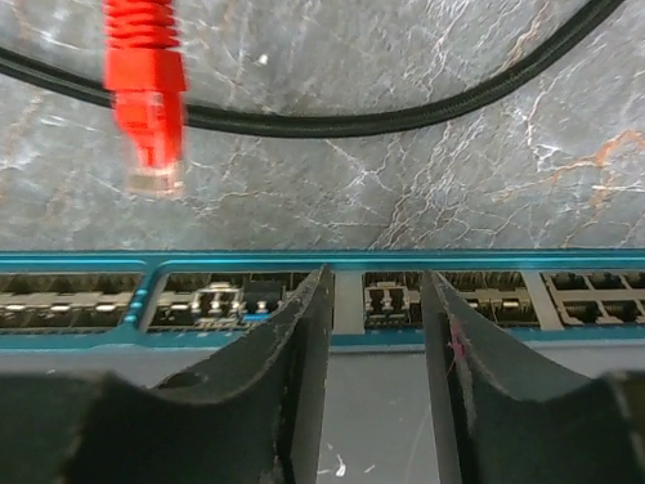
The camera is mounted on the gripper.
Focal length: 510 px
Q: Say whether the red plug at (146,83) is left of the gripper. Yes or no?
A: Yes
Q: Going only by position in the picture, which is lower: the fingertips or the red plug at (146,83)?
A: The fingertips
